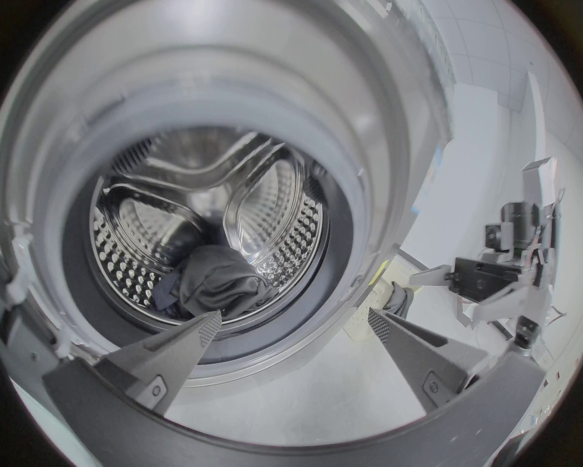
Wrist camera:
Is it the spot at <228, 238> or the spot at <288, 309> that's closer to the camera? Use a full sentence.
Of the spot at <228, 238> and the spot at <288, 309>, the camera is closer to the spot at <288, 309>.
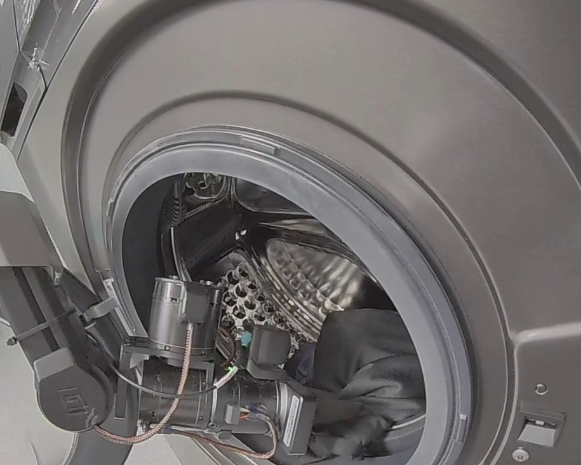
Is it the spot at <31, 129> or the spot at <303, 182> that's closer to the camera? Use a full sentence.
Of the spot at <31, 129> and the spot at <303, 182>, the camera is closer to the spot at <303, 182>.
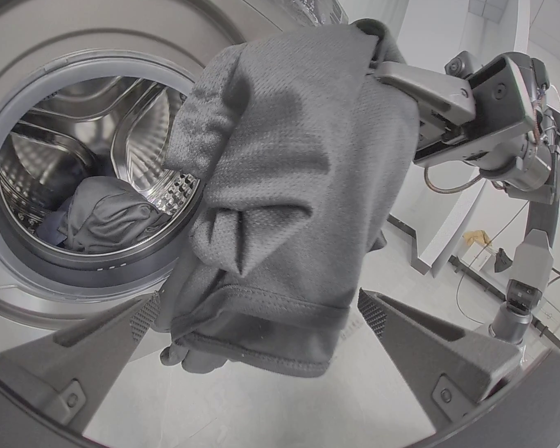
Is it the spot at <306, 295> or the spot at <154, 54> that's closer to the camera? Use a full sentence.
Of the spot at <306, 295> and the spot at <154, 54>, the camera is closer to the spot at <306, 295>.
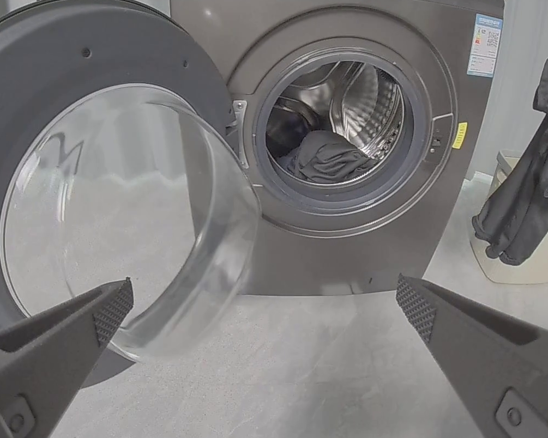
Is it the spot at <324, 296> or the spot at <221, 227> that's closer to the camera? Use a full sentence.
Of the spot at <324, 296> and the spot at <221, 227>, the camera is closer to the spot at <221, 227>.
